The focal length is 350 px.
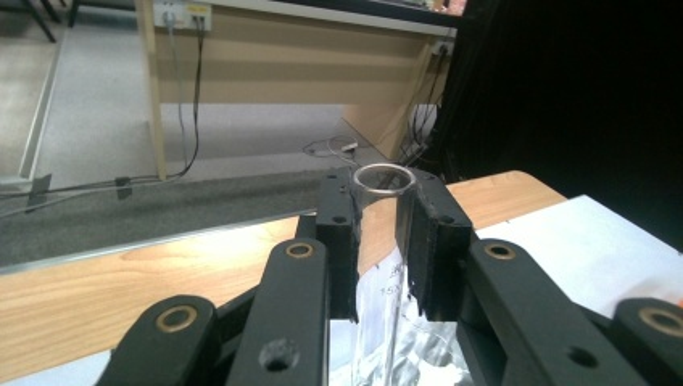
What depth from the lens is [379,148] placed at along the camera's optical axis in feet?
6.55

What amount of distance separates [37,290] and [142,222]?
3.608ft

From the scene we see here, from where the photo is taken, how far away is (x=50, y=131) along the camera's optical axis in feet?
5.18

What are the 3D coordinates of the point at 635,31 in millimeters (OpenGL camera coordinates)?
(799, 439, -942)

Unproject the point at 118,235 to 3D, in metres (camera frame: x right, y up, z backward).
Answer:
(-0.748, -0.144, -1.168)

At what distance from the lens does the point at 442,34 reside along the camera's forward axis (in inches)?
63.50

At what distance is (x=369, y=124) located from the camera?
80.96 inches

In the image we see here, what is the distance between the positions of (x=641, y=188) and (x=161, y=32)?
1521mm

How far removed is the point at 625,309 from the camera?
0.06m

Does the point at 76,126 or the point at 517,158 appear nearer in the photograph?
the point at 517,158

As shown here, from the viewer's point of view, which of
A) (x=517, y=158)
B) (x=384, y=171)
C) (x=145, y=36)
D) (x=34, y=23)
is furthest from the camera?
(x=34, y=23)

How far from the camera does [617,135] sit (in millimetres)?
1002

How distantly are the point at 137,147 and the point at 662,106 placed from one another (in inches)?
75.27

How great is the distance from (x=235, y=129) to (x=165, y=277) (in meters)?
1.76

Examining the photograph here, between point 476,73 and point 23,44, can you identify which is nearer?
point 476,73

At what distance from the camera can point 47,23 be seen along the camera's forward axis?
276.8 cm

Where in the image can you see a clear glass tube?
(384, 242)

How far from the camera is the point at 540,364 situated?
0.05 meters
